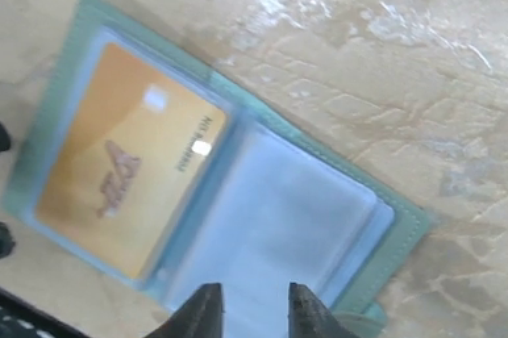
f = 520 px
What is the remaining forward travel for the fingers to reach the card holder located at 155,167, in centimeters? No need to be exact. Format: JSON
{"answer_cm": 8}

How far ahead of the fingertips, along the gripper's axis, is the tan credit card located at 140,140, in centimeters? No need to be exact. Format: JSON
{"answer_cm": 9}

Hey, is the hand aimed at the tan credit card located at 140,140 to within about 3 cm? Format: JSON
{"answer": false}

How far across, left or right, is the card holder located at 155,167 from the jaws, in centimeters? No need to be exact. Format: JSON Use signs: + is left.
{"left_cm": 4}

